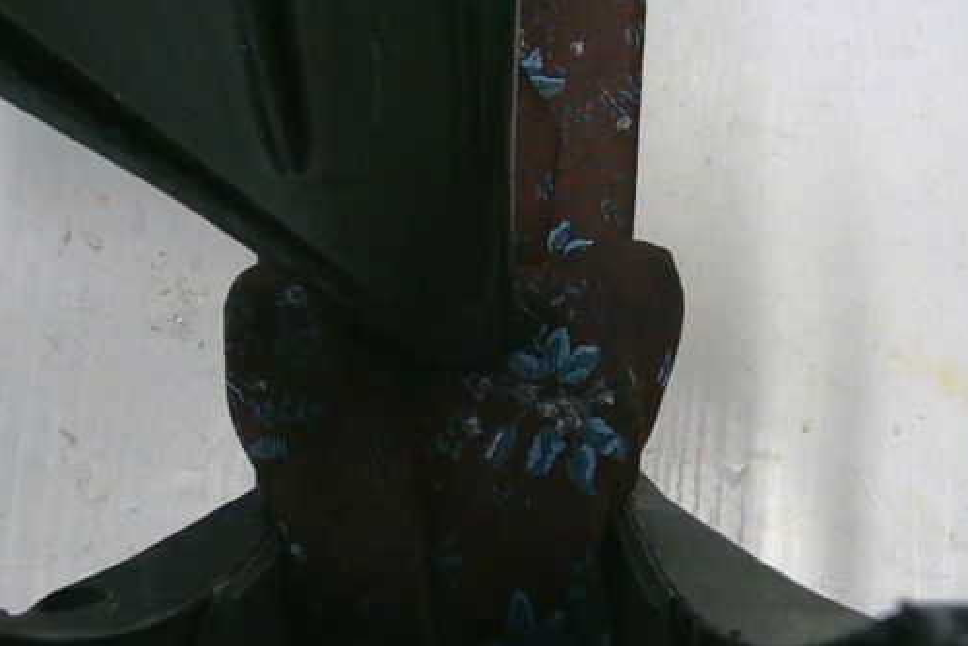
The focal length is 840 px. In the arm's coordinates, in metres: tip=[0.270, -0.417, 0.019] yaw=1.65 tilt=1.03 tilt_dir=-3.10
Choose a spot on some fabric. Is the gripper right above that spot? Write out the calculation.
Fabric: at (443, 476)
Spot straight below the gripper: (474, 445)
Gap right in the image ≈ -0.005 m
Gap up in the image ≈ -0.005 m
Image right, in the arm's axes = (cos(yaw), sin(yaw)) = (cos(1.65), sin(1.65)) = (-0.079, 0.997)
Image up, in the arm's axes = (-sin(yaw), cos(yaw)) = (-0.997, -0.079)
Move = gap right × image right + gap up × image up = -0.005 × (-0.079, 0.997) + (-0.005) × (-0.997, -0.079) = (0.005, -0.005) m
Target = tip + move = (0.270, -0.417) + (0.005, -0.005) = (0.275, -0.422) m
Length of the move = √(0.005² + (-0.005)²) = 0.007 m
Lined up (within 0.02 m)? 0.007 < 0.02, so yes
